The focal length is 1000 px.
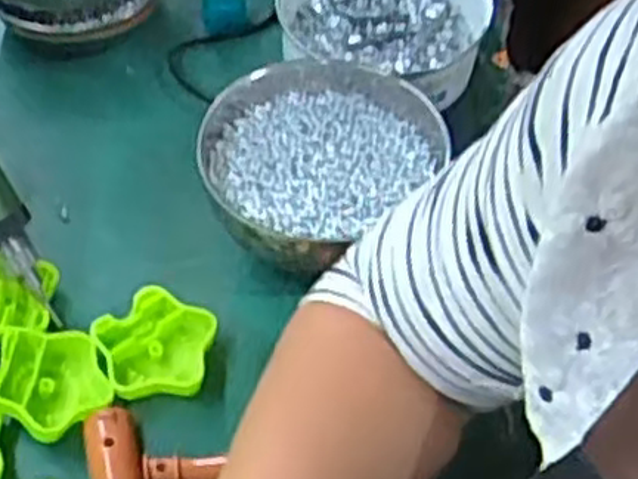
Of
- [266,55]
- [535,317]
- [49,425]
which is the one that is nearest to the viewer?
[535,317]

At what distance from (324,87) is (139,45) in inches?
6.24

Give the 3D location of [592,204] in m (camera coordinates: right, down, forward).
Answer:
(0.072, -0.009, 0.275)

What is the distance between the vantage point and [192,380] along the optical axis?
1.782ft

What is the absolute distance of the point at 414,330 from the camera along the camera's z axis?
0.402 m

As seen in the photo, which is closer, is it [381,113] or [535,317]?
[535,317]

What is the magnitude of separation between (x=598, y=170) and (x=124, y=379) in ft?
1.170

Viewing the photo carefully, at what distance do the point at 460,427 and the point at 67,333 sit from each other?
0.239 meters

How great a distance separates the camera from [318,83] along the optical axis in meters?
0.634

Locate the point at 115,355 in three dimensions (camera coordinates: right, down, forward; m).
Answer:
(-0.116, 0.066, 0.560)

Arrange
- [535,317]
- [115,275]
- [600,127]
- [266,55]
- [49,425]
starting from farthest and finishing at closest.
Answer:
[266,55], [115,275], [49,425], [535,317], [600,127]

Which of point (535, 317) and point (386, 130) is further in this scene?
point (386, 130)

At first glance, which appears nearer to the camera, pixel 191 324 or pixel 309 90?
pixel 191 324

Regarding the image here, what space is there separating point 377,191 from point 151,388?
0.174 metres

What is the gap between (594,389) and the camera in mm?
301

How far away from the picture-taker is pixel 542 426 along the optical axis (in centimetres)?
32.6

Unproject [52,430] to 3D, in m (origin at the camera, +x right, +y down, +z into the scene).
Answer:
(-0.142, 0.102, 0.516)

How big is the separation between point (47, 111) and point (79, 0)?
0.081 meters

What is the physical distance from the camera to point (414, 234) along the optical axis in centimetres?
39.3

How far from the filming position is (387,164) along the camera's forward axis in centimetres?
60.2

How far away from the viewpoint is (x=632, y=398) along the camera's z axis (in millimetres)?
271

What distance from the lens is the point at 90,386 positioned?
0.548m

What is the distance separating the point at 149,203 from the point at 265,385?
0.254 metres
